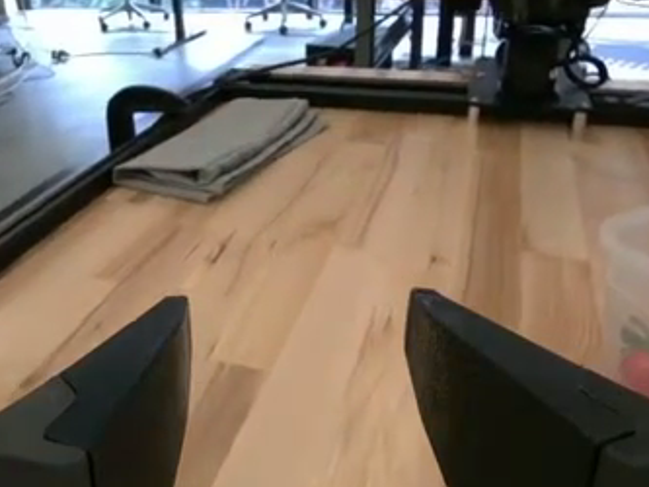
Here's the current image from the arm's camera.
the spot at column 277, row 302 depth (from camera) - 41.8 centimetres
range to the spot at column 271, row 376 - 35.5 centimetres
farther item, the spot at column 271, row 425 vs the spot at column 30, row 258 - the spot at column 30, row 258
